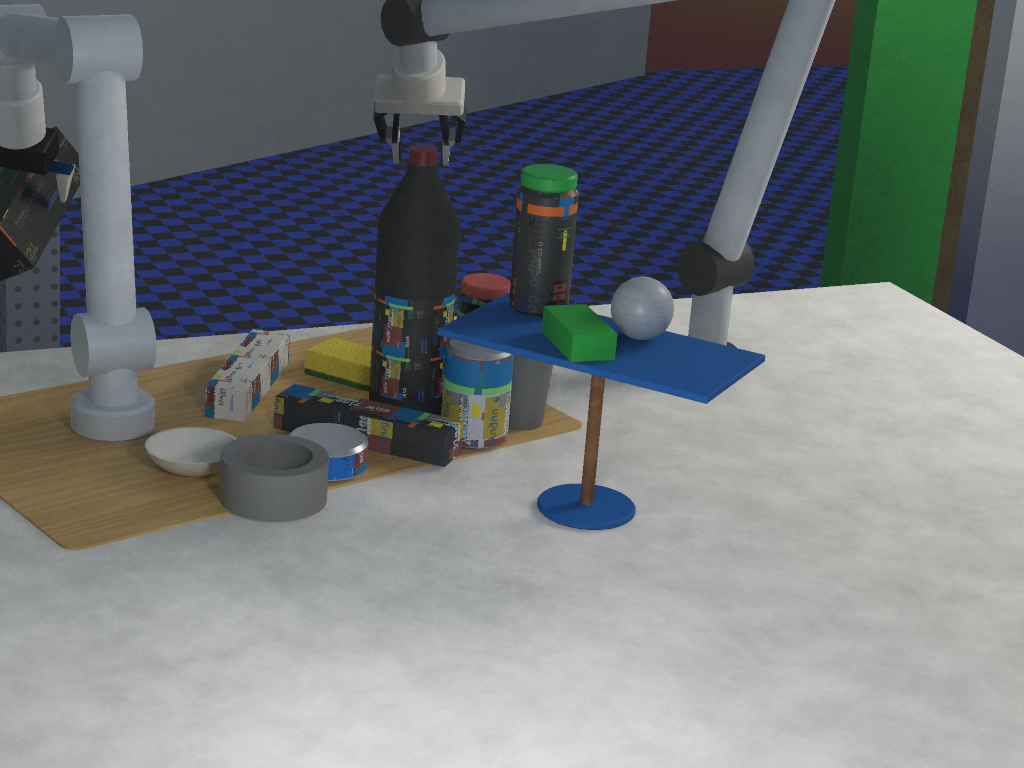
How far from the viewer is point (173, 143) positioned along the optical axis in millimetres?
5798

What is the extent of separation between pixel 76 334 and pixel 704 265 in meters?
0.737

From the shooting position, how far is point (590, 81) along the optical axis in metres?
7.230

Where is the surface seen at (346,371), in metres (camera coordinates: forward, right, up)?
(2.428, -0.190, 0.014)

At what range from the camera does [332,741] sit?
1.707m

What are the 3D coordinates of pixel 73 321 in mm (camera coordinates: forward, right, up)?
(2228, -462, 66)

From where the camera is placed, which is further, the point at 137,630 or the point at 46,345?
the point at 46,345

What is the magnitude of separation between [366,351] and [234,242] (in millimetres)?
2930

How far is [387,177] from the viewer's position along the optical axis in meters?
5.987

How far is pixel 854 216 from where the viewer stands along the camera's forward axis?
13.786ft

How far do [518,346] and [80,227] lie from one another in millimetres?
3474

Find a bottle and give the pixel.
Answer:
(414, 287)

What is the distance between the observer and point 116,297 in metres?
2.200

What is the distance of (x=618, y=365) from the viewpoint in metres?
2.040

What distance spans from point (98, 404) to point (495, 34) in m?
4.679

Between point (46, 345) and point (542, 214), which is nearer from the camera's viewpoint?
point (542, 214)

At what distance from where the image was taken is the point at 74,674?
1777 millimetres

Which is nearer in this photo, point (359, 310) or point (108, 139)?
point (108, 139)
